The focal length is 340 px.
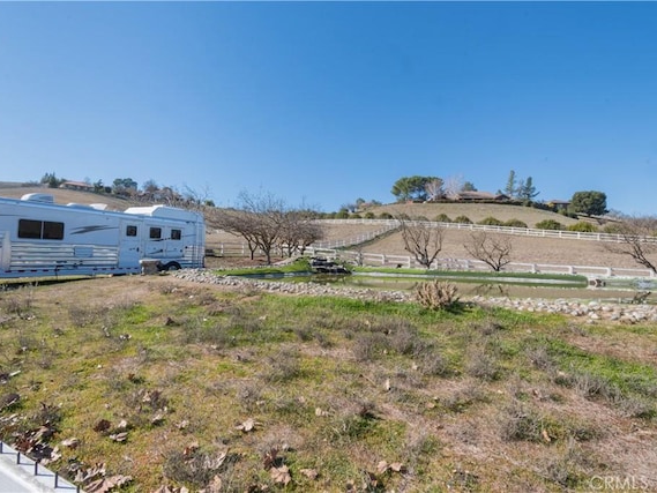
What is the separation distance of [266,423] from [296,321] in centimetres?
331

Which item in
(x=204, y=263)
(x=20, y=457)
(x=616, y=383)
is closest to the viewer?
(x=20, y=457)

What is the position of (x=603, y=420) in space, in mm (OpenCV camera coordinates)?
(2605, 1653, 3191)

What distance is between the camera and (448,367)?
4391mm

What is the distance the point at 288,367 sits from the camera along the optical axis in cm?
422

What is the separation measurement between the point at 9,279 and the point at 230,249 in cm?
1616

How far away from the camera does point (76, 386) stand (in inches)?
152

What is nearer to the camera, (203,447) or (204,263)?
(203,447)

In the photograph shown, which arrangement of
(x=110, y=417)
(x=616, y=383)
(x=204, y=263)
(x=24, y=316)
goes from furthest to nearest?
(x=204, y=263)
(x=24, y=316)
(x=616, y=383)
(x=110, y=417)

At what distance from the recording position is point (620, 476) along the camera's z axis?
2.46m

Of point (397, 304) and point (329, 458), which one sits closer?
point (329, 458)

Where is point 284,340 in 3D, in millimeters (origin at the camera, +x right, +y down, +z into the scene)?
(-704, 1517, 5553)

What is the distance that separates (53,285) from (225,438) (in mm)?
11063

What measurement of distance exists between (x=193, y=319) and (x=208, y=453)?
418 centimetres

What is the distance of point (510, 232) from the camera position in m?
37.3

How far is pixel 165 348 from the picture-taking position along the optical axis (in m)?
5.04

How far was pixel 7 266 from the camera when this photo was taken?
10972 mm

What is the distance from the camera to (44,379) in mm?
4042

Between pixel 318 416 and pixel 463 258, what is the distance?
26359 mm

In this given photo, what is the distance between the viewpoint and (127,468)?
2.59 metres

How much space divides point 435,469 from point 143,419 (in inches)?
101

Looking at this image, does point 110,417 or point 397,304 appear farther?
point 397,304

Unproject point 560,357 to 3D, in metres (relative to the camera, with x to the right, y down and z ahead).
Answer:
(3.24, 1.55, 4.72)
